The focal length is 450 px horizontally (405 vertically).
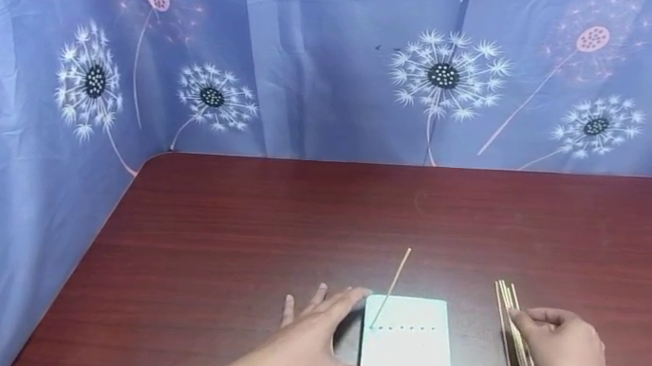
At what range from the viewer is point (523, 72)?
0.616 meters

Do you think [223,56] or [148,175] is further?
[148,175]

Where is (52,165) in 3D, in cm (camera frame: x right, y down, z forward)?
(-31.2, -2.4, 54.1)

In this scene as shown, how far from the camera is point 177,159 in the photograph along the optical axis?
847mm

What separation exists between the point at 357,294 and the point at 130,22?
0.542 m

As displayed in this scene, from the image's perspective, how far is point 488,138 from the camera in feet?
2.407

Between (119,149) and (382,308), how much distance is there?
1.572 feet

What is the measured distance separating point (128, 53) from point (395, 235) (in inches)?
20.28

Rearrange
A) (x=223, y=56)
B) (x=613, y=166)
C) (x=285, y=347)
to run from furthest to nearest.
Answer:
1. (x=613, y=166)
2. (x=223, y=56)
3. (x=285, y=347)

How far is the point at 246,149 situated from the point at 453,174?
1.250 feet

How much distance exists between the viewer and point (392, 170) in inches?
32.26

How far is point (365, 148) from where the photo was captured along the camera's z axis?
2.588ft

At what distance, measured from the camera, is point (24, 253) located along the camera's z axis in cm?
52.6

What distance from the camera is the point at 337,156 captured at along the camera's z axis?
0.811 metres

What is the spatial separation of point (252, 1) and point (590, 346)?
58.8cm

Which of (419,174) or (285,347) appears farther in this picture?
(419,174)

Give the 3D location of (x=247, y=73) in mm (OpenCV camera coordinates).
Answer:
(-120, -186, 683)

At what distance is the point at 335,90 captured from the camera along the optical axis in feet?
2.269

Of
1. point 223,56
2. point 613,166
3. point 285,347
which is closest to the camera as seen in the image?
point 285,347

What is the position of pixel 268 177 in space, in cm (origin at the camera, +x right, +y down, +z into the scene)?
(-10.0, -1.2, 80.5)

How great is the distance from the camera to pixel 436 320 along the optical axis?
55.8 centimetres

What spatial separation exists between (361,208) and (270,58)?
299mm
